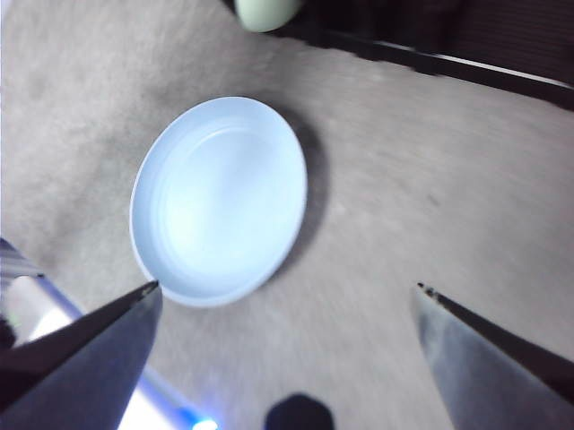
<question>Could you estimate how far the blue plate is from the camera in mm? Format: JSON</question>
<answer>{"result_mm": 400}</answer>
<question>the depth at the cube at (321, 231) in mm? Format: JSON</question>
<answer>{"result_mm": null}</answer>
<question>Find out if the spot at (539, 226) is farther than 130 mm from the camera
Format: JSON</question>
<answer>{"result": true}</answer>
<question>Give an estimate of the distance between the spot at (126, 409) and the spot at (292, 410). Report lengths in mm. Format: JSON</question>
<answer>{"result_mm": 247}</answer>
